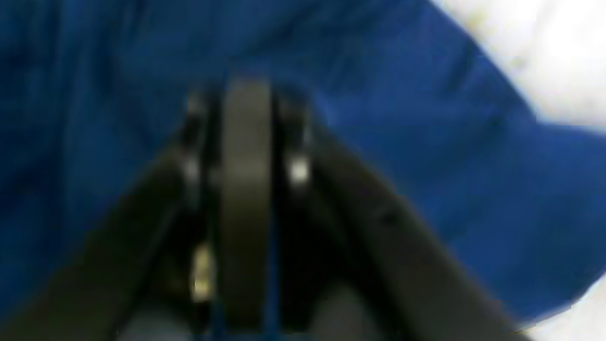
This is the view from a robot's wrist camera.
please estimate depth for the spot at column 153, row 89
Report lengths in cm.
27.8
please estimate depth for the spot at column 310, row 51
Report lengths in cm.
28.0
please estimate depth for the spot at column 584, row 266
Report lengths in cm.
26.6
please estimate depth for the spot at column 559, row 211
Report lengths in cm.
26.8
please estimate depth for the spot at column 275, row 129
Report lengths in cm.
10.5
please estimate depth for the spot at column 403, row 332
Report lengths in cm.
6.6
